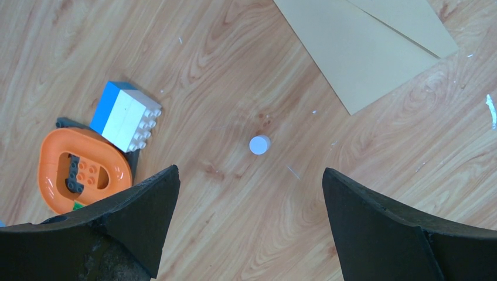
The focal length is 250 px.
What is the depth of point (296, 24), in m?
0.260
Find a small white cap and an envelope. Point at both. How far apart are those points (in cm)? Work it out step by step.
Small white cap: at (259, 144), depth: about 27.1 cm
Envelope: at (375, 41), depth: about 24.5 cm
Gap in the image plane: about 15.1 cm
Depth gap = 27.1 - 24.5 = 2.6 cm
Total distance = sqrt(gap in the image plane^2 + depth gap^2) = sqrt(15.1^2 + 2.6^2) = 15.3 cm
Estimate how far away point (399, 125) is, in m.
0.254
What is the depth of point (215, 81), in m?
0.292
